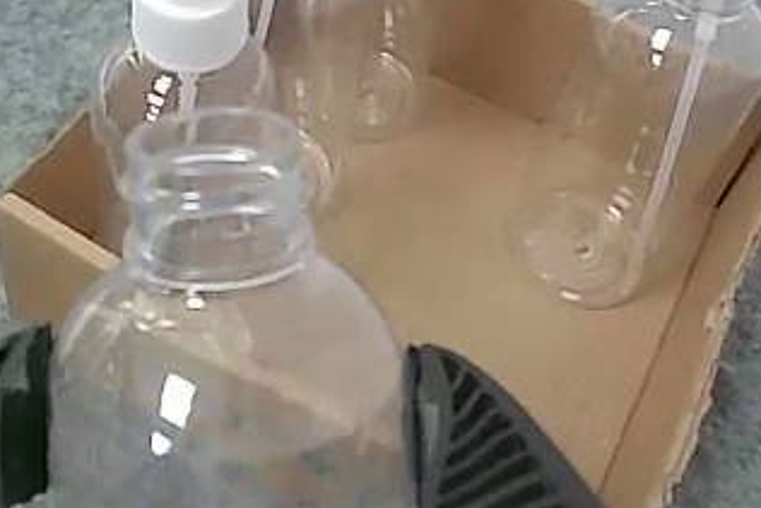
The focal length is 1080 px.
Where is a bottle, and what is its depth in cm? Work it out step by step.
Position in the image: (229, 470)
Opposite edges: (51, 416), (403, 416)
Apparent span = 403 - 51 = 352 px
Physical span ≈ 4.1 cm
Distance = focal length * physical span / apparent span = 1080 * 4.1 / 352 = 12.6 cm
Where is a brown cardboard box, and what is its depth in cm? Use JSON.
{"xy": [615, 381], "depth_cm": 31.6}
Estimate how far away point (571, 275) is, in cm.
32.9
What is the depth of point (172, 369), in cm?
12.4
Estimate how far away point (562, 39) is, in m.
0.340
